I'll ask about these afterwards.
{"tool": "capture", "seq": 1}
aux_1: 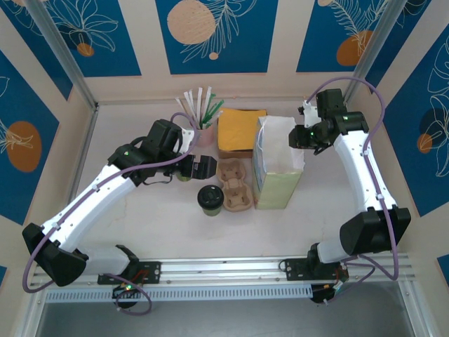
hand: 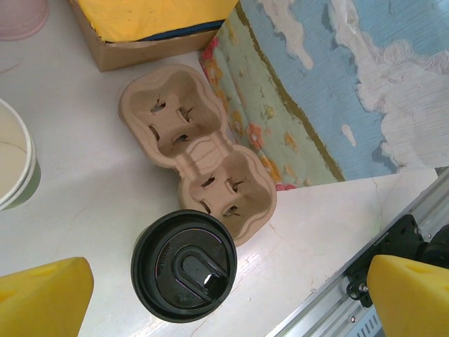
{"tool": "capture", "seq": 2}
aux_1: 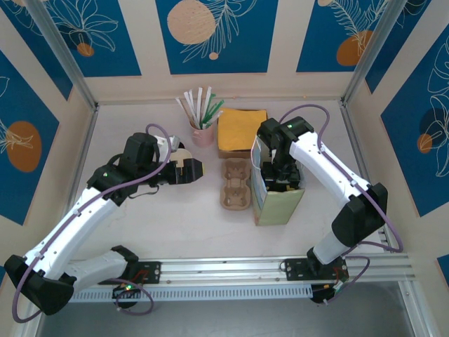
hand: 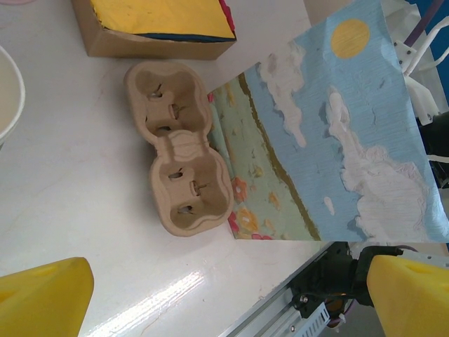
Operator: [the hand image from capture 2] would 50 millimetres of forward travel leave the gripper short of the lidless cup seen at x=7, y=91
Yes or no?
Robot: yes
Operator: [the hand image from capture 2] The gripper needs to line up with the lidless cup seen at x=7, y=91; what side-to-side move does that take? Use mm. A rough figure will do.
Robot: left by 144 millimetres
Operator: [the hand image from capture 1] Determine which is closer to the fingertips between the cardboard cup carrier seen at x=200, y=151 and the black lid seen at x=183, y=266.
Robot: the black lid
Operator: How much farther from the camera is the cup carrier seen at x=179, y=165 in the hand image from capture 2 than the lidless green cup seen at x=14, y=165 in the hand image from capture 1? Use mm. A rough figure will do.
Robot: 82 millimetres
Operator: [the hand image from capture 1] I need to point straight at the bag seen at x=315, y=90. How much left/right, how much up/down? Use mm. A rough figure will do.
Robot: right by 79 millimetres / up by 27 millimetres
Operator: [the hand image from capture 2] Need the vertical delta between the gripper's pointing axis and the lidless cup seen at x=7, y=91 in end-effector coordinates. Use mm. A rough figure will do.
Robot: up by 40 millimetres
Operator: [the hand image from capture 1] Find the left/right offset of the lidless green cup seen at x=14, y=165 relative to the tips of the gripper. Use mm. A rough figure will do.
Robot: left by 203 millimetres
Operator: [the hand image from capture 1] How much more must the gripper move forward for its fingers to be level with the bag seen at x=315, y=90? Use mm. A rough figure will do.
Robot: 185 millimetres
